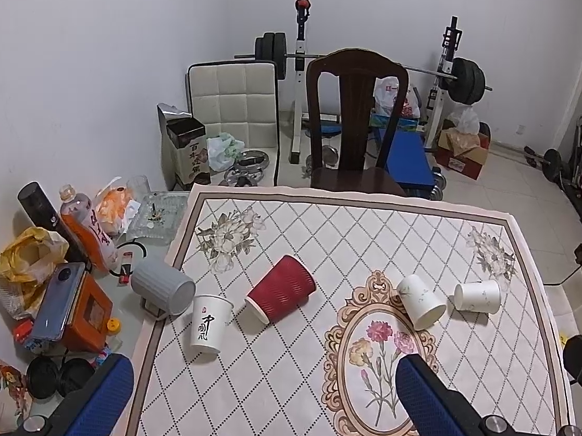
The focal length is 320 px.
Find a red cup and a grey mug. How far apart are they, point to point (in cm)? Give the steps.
Red cup: pixel (280, 290), depth ≈ 55.2 cm
Grey mug: pixel (162, 285), depth ≈ 55.7 cm
Offset in the image plane ≈ 21.0 cm
Depth offset = 55.7 - 55.2 = 0.5 cm
Straight-line distance = √(offset in the image plane² + depth offset²) = √(21.0² + 0.5²) = 21.0 cm
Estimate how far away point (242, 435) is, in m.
0.464
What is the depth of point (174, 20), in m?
1.043
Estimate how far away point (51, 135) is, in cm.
57.6
